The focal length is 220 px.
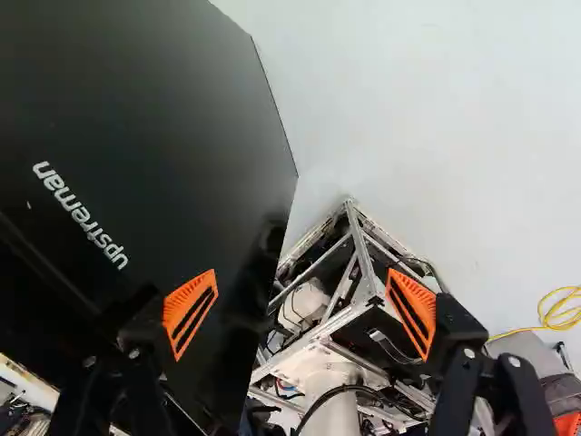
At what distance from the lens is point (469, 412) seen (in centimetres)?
8.1

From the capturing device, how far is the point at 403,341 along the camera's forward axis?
0.50m

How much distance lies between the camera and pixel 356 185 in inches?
33.92

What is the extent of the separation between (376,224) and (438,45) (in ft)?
1.94

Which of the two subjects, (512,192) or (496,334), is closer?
(512,192)

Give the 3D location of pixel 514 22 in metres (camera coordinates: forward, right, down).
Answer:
(0.580, 0.612, -0.592)

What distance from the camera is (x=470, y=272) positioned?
1029mm

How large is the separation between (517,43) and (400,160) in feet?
1.46

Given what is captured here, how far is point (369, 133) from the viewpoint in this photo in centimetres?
76.4

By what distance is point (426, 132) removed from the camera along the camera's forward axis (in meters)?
0.75

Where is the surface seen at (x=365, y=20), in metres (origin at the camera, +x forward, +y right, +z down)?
(0.611, 0.186, -0.599)

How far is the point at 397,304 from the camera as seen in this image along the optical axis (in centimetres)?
16.2

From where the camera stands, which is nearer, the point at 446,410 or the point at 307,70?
the point at 446,410

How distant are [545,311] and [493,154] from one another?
983 millimetres

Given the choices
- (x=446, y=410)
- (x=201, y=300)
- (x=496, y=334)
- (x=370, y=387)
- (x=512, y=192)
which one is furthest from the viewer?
(x=496, y=334)

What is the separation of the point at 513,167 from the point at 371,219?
54.2 centimetres

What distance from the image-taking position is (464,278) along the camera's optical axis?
1.05 metres
